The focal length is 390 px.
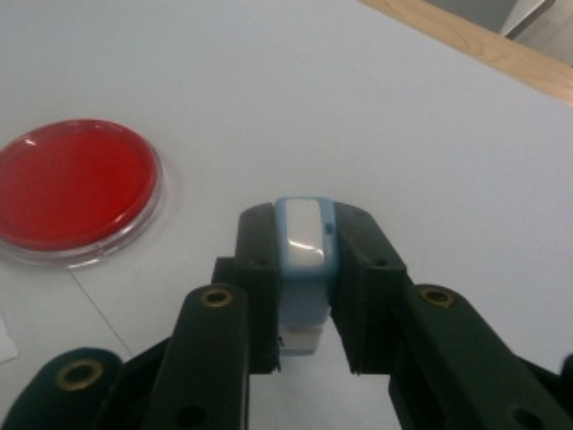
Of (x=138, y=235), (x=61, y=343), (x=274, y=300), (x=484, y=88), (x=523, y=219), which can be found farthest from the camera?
(x=484, y=88)

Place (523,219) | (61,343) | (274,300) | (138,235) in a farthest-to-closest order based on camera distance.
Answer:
1. (523,219)
2. (138,235)
3. (61,343)
4. (274,300)

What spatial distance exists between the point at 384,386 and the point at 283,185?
0.102 metres

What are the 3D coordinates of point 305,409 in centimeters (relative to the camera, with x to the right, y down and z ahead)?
(0.6, 6.8, 13.7)

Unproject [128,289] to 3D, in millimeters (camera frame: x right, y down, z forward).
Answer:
(-65, 30, 155)

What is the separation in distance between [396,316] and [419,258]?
0.368 feet

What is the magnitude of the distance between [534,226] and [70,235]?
0.216 meters

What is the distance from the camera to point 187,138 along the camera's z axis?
0.212m

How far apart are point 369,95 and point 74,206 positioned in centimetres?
18.5

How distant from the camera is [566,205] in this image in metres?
0.212

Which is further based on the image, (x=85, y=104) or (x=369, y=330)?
(x=85, y=104)

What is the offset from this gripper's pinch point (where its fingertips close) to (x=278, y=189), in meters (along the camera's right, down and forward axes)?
(-0.008, -0.022, 0.084)

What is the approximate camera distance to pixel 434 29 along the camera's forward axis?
354 millimetres

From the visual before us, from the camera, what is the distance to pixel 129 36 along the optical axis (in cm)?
26.7

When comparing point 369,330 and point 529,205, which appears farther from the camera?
point 529,205

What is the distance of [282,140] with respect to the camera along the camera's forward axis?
8.59 inches

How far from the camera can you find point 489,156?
0.228 metres

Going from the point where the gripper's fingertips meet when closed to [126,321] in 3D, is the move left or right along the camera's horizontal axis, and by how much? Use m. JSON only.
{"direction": "left", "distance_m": 0.066}

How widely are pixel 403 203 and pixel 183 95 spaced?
14.3 centimetres

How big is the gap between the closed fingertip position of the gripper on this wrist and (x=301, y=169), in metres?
0.099

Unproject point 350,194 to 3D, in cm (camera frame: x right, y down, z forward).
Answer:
(3.2, -1.0, 19.9)

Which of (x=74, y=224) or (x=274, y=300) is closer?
(x=274, y=300)

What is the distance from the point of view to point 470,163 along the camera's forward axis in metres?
0.223

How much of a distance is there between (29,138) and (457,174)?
0.221 meters

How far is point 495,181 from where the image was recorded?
216 millimetres

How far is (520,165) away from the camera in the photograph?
226 mm

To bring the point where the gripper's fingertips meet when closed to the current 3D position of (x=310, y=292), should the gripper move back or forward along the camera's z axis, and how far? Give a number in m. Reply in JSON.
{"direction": "back", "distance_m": 0.021}
